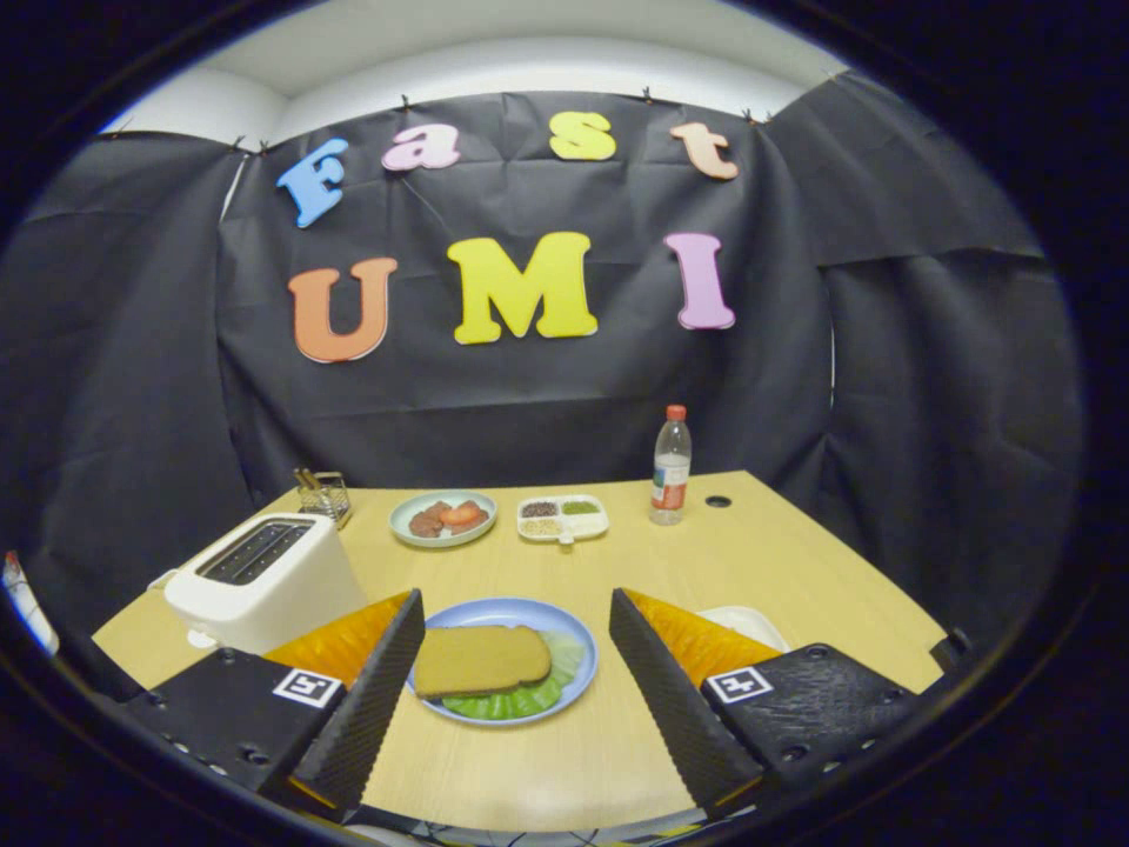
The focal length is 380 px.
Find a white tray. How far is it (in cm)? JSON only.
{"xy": [588, 525], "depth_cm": 62.7}
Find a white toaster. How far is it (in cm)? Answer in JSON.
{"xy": [268, 584], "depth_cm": 22.6}
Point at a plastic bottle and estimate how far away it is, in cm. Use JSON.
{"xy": [672, 451], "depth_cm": 59.6}
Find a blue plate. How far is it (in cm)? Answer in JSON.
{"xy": [499, 609], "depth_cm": 40.2}
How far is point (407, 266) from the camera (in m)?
0.863
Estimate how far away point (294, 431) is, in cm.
91.4
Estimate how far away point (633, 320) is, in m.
0.889
